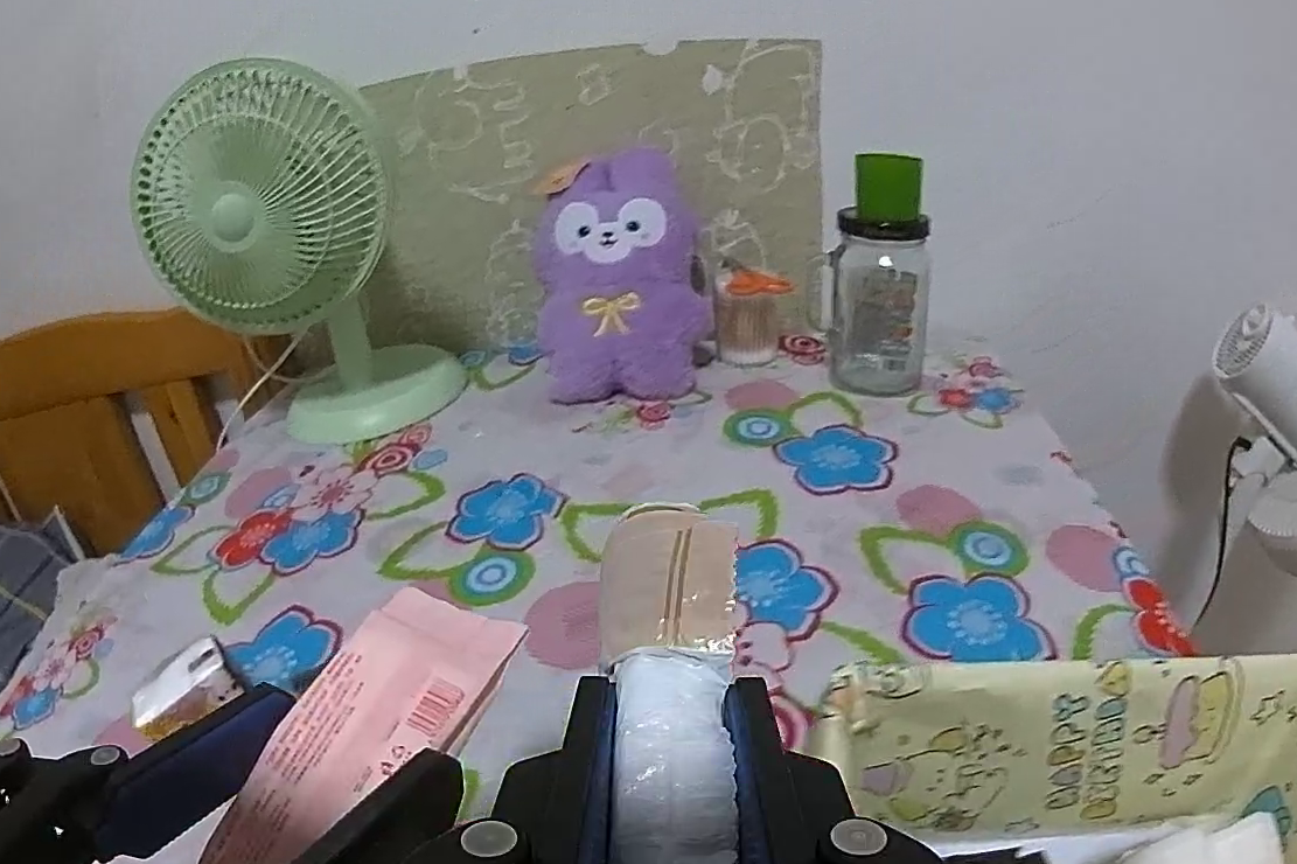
The horizontal direction the flowery cloth @ (x=929, y=527) must move in the image to reach the purple plush is left.
Toward the flowery cloth @ (x=929, y=527), the purple plush must move in the image in this vertical direction: down.
